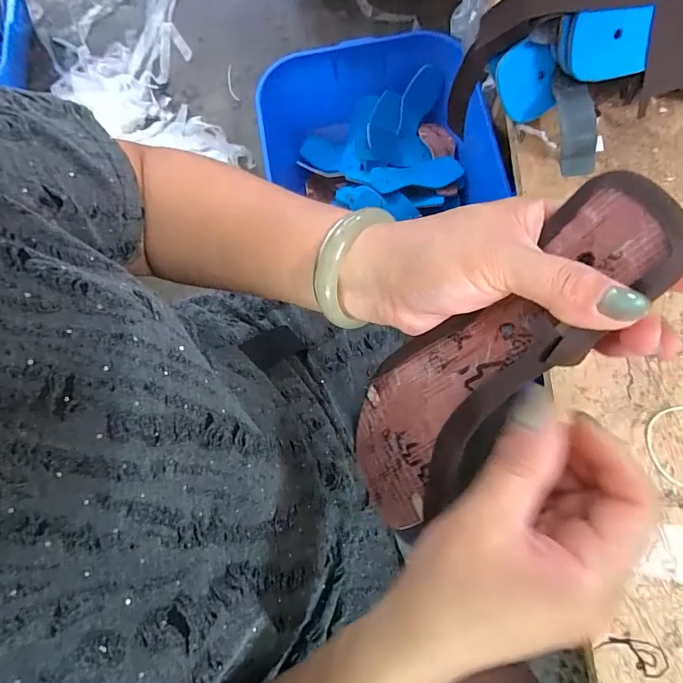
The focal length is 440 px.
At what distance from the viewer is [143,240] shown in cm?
30.7

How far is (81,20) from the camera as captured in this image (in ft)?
4.334

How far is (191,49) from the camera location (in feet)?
4.330

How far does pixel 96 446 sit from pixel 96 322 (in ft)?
0.173

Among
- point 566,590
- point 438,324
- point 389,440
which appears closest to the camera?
point 566,590

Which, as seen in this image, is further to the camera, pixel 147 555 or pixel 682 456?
pixel 682 456

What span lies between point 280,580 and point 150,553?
0.346 feet

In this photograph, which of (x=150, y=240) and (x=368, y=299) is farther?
(x=150, y=240)

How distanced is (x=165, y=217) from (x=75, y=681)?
244 millimetres

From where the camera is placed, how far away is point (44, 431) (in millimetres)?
175

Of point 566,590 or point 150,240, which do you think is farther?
point 150,240

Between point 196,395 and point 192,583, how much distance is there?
0.090m

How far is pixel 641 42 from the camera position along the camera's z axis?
0.316 m

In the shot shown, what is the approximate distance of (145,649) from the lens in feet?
0.584

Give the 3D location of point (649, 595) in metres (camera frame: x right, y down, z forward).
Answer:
(0.210, 0.173, 0.277)

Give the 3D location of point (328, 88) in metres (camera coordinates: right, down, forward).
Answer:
(-0.029, -0.630, 1.123)

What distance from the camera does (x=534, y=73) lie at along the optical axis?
0.353m

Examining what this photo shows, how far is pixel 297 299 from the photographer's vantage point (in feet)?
0.935

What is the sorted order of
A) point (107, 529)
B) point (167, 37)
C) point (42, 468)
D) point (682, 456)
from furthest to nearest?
point (167, 37)
point (682, 456)
point (107, 529)
point (42, 468)

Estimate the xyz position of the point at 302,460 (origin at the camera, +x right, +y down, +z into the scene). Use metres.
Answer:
(-0.028, 0.090, 0.328)

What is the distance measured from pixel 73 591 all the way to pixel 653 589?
34.2 centimetres

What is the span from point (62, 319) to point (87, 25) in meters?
1.557

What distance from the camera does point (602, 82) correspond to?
0.332 metres
